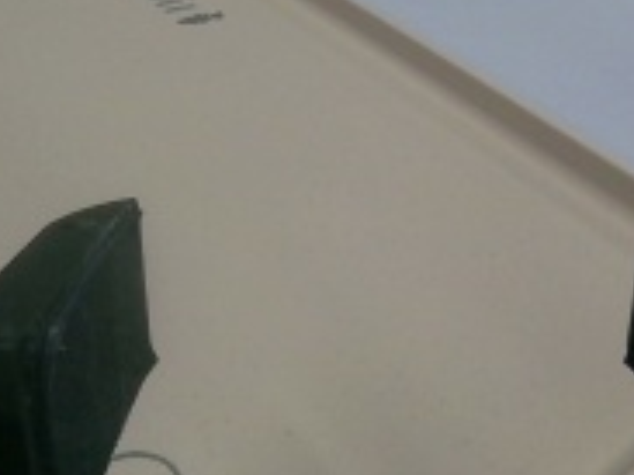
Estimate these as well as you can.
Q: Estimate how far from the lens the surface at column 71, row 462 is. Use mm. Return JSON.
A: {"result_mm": 74}
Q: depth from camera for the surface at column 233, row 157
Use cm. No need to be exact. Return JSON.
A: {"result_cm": 27}
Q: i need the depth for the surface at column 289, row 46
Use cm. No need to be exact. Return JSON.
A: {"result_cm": 31}
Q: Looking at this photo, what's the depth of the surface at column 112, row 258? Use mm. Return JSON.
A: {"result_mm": 88}
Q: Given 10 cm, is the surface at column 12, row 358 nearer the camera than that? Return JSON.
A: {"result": true}
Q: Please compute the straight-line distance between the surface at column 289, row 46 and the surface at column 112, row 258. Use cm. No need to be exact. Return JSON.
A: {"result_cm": 24}
